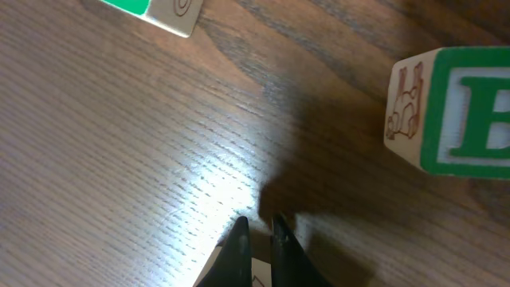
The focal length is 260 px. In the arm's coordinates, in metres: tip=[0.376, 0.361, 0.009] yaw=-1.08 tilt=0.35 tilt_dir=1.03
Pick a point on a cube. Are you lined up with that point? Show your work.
Cube: at (447, 124)
Where the gripper would land: (258, 221)
Error right in the picture ≈ 0.051 m
Error up in the picture ≈ 0.043 m
Picture right, in the arm's axes = (cos(yaw), sin(yaw)) = (cos(-1.08), sin(-1.08)) = (0.471, -0.882)
Picture up, in the arm's axes = (-sin(yaw), cos(yaw)) = (0.882, 0.471)
Move = error right × picture right + error up × picture up = 0.051 × (0.471, -0.882) + 0.043 × (0.882, 0.471) = (0.062, -0.025) m
Goal = tip + move = (0.376, 0.361) + (0.062, -0.025) = (0.438, 0.336) m
Length of the move = √(0.062² + (-0.025)²) = 0.067 m
Lined up (within 0.02 m)? 0.067 ≥ 0.02, so no
